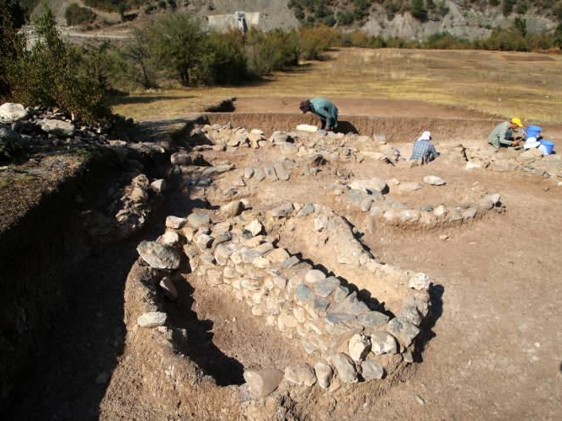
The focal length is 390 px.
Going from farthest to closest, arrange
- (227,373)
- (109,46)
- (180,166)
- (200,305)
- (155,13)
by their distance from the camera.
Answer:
(155,13) → (109,46) → (180,166) → (200,305) → (227,373)

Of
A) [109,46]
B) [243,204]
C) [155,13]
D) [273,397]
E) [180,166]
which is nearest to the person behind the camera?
[273,397]

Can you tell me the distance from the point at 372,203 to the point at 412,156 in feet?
11.8

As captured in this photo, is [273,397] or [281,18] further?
[281,18]

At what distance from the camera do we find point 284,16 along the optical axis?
6091 cm

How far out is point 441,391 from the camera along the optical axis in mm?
3602

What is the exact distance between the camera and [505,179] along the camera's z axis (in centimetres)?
840

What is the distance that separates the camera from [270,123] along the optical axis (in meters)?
12.4

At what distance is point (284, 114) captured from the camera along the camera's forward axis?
491 inches

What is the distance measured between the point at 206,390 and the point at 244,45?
100 feet

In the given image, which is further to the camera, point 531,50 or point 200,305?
point 531,50

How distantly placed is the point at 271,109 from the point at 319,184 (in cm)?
779

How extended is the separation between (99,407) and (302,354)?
75.9 inches

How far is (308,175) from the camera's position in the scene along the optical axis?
7579 millimetres

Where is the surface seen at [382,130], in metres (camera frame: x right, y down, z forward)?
(3.30, -2.63, 12.61)

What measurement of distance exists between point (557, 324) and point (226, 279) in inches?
150

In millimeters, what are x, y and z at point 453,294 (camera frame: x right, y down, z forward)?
(2148, 1042, 4806)

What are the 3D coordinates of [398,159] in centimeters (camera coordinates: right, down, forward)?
(283, -122, 926)

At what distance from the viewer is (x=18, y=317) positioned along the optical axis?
11.5 ft

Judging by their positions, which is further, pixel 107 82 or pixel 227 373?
pixel 107 82

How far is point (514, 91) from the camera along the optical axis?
19.1 metres

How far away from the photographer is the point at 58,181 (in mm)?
4756

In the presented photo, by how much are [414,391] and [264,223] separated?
298cm
